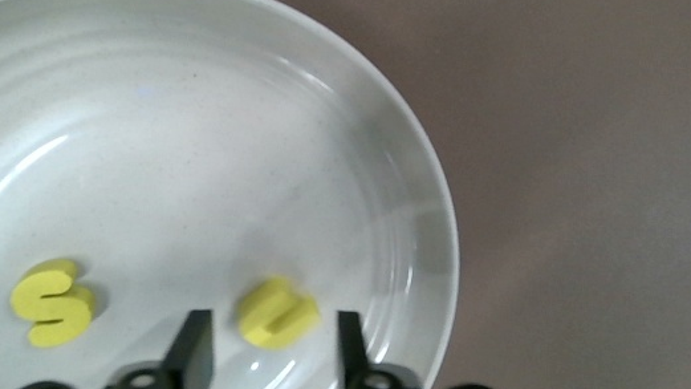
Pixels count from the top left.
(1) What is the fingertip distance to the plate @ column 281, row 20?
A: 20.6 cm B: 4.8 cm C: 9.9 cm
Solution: C
